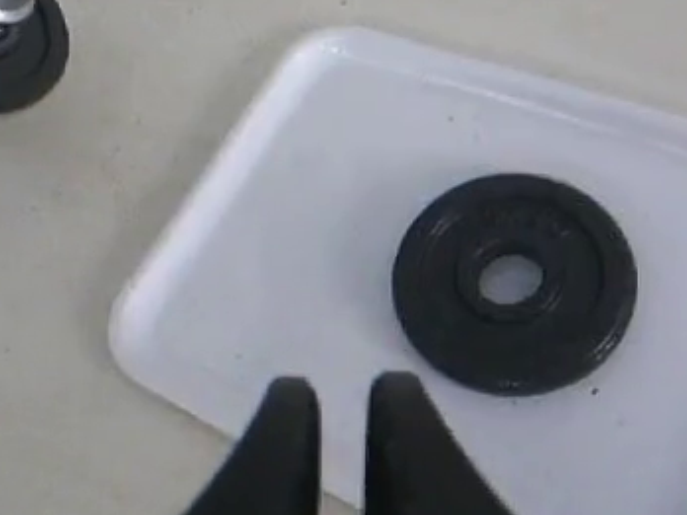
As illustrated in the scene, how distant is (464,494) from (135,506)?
12.79 inches

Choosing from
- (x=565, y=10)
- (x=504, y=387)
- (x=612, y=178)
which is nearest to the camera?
(x=504, y=387)

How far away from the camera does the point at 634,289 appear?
36.3 centimetres

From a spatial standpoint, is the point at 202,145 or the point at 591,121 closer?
the point at 591,121

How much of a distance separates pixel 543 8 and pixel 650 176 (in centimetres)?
10.4

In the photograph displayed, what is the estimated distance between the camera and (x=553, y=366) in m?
0.355

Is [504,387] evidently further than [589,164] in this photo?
No

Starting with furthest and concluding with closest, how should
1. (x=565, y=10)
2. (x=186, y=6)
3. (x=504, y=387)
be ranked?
1. (x=186, y=6)
2. (x=565, y=10)
3. (x=504, y=387)

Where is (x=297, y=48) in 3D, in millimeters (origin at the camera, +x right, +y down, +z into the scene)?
(-23, -102, 469)

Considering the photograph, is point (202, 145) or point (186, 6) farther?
point (186, 6)

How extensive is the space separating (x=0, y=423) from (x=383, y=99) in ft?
0.723

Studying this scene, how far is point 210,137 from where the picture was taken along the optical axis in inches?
18.36

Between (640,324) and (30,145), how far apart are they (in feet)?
1.022

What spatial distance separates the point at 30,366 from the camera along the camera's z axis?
43.5cm

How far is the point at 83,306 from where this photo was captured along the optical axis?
1.448ft

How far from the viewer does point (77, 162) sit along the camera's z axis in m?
0.482

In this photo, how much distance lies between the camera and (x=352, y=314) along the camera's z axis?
401 mm

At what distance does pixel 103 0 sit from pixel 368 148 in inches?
7.66

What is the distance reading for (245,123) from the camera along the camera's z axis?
1.500 feet

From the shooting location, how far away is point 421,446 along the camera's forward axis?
98mm

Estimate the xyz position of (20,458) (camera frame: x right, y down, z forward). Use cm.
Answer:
(-13.5, 8.3, 41.6)

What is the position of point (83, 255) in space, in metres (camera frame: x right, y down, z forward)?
(-0.121, -0.001, 0.455)

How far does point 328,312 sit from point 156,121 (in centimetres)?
14.6
